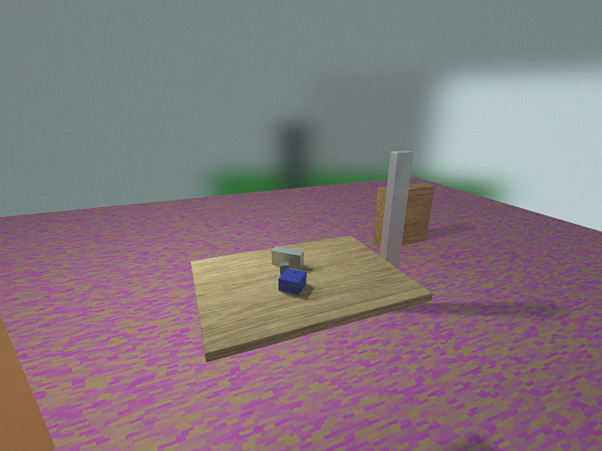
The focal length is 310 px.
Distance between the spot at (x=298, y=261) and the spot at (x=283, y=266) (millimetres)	66
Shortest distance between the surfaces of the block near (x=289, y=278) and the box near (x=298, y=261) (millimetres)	82
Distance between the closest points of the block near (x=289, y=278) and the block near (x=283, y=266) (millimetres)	36
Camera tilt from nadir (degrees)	69
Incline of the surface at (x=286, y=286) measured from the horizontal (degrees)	90
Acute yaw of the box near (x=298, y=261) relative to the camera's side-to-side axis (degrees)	21
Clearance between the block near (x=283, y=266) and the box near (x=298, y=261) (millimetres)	19
